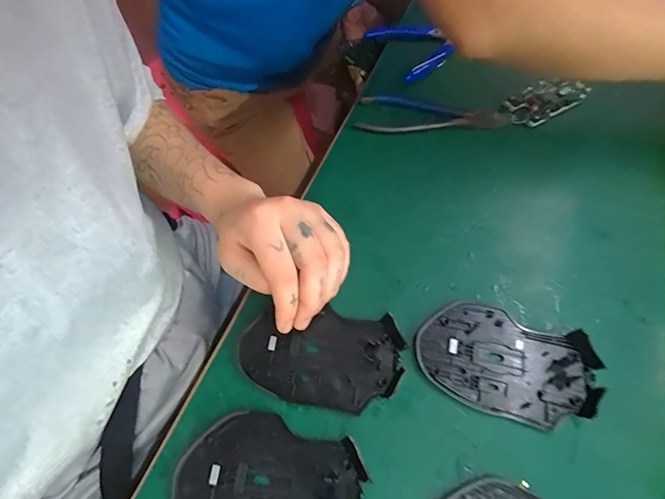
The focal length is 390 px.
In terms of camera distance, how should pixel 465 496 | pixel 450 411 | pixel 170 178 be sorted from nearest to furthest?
pixel 465 496, pixel 450 411, pixel 170 178

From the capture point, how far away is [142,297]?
0.294m

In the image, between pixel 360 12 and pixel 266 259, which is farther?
pixel 360 12

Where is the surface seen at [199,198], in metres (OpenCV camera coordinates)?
(-0.114, -0.043, 0.330)

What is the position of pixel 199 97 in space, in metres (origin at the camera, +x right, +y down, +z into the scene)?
(-0.229, -0.263, 0.669)

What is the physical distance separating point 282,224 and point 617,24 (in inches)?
13.36

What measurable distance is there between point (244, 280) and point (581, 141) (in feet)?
1.137

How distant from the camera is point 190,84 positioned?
660 millimetres

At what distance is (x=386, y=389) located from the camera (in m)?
0.262

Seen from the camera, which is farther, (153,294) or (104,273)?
(153,294)

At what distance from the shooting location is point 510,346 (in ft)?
0.902

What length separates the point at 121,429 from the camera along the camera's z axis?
32.1cm

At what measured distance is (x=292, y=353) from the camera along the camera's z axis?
0.916 feet

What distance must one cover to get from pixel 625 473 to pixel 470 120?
303mm

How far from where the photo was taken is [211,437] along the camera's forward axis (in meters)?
0.251

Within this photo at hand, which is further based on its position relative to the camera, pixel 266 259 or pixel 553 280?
pixel 553 280

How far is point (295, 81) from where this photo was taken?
72.8cm

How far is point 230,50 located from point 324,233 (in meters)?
0.481

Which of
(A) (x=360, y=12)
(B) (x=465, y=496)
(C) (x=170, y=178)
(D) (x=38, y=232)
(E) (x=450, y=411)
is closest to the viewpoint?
(D) (x=38, y=232)

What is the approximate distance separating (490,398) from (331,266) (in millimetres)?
137

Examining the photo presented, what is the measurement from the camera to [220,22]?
1.873ft

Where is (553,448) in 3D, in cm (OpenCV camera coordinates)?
(13.8, 12.4, 24.1)

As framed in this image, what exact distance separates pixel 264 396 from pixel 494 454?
152 mm
